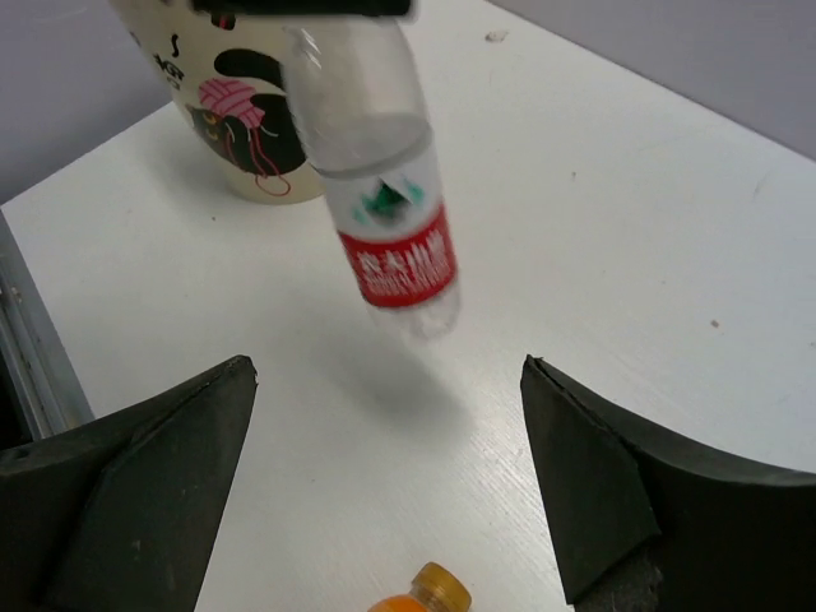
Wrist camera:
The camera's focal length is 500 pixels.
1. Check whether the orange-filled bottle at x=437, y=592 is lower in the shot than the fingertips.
yes
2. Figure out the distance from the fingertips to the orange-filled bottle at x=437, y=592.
around 247 millimeters
